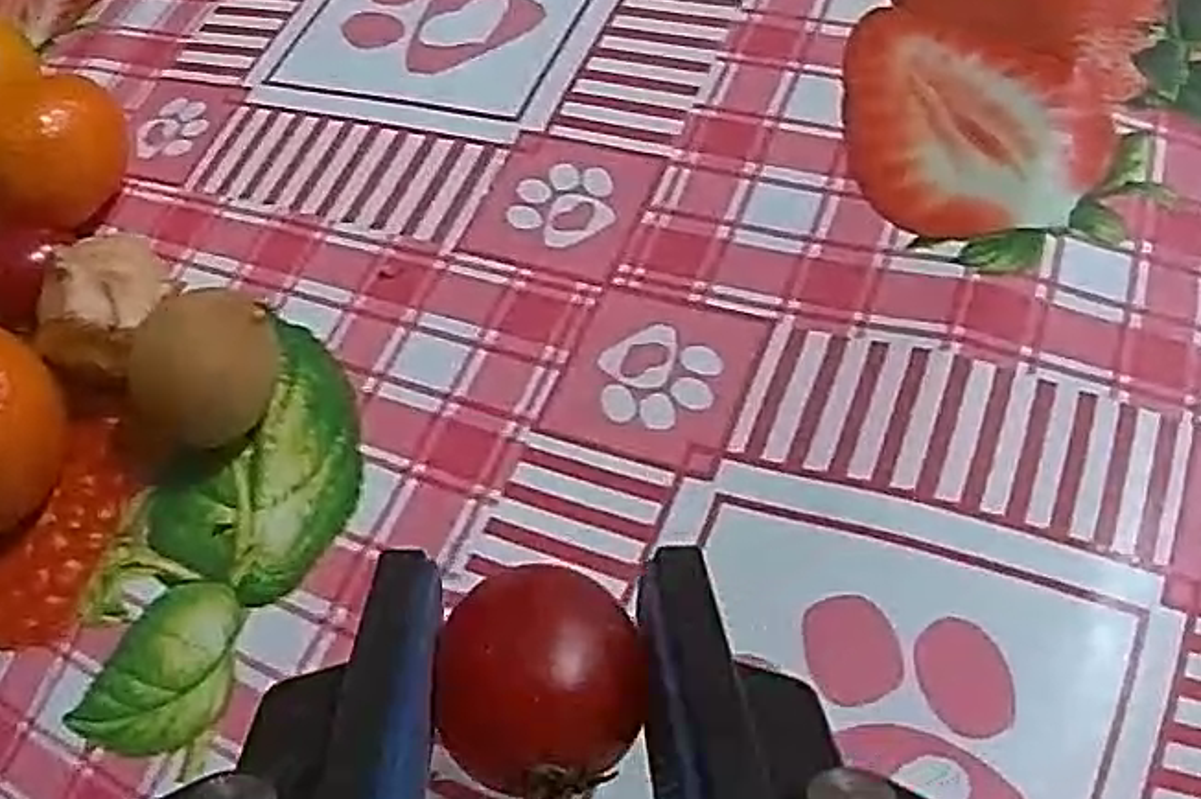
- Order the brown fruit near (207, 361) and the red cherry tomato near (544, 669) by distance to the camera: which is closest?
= red cherry tomato
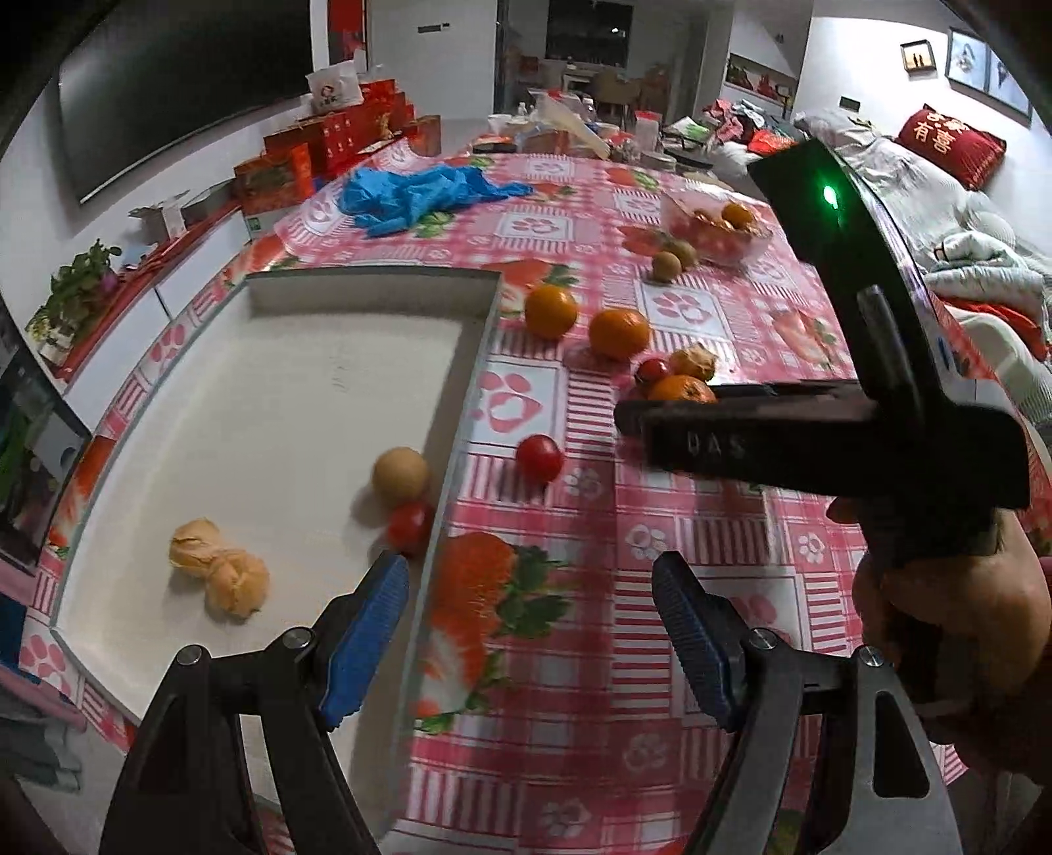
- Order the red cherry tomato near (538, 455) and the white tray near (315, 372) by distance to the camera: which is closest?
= red cherry tomato
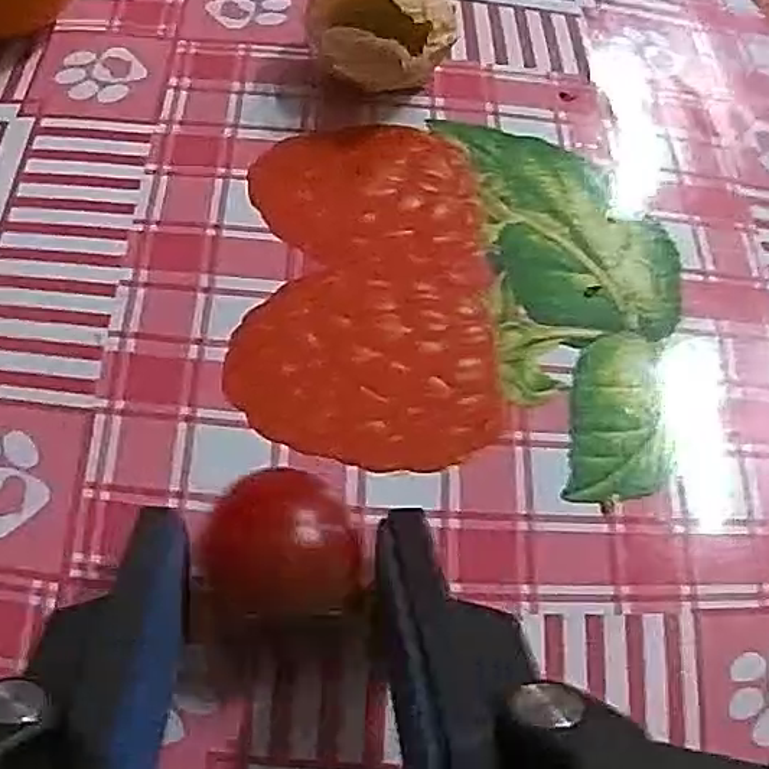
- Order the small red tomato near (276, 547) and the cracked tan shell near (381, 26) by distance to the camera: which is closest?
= small red tomato
